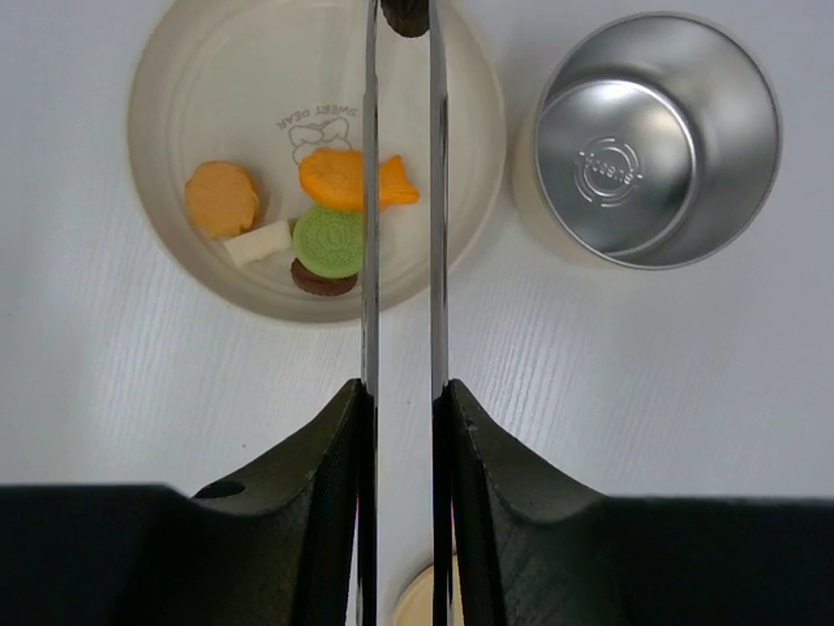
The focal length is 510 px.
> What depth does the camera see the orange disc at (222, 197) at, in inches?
10.6 in
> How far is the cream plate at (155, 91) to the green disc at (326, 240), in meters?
0.120 m
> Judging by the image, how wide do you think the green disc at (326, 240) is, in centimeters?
3.7 cm
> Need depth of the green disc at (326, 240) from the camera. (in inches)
10.7 in
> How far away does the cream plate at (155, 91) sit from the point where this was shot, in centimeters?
26.8 cm
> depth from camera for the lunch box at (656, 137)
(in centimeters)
28.5 cm
